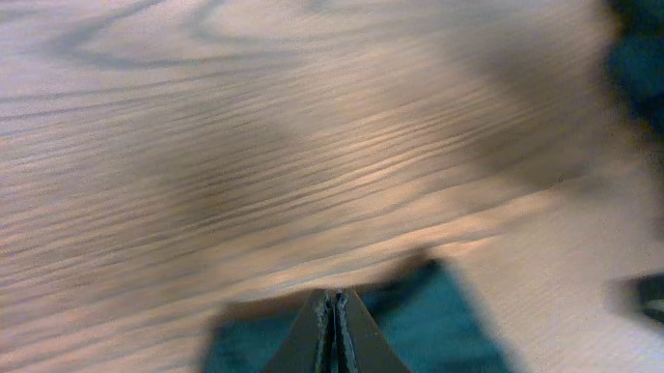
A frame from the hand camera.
**When you look at this photo, can you tell me which of the two, the surface at (x=256, y=173) or the surface at (x=562, y=87), is positioned farther away from the camera that took it?
A: the surface at (x=562, y=87)
B: the surface at (x=256, y=173)**
A

**So how far away from us is the surface at (x=437, y=347) in this picture?
A: 0.137 m
B: 0.219 m**
B

**Looking at this photo, is the surface at (x=301, y=351) or the surface at (x=571, y=350) farther from where the picture was taken?
A: the surface at (x=571, y=350)
B: the surface at (x=301, y=351)**
A

**Find the depth of the surface at (x=388, y=165).
A: 0.522 m
B: 0.257 m**
B

